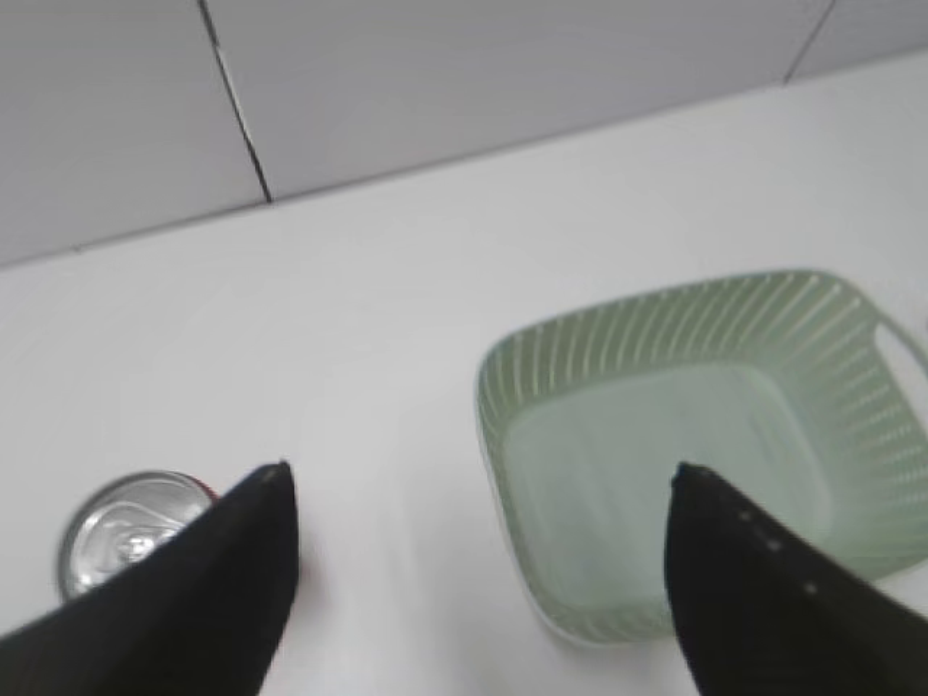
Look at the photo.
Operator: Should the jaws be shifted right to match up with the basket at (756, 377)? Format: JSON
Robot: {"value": true}
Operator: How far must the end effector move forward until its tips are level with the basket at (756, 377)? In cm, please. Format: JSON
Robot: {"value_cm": 31.4}
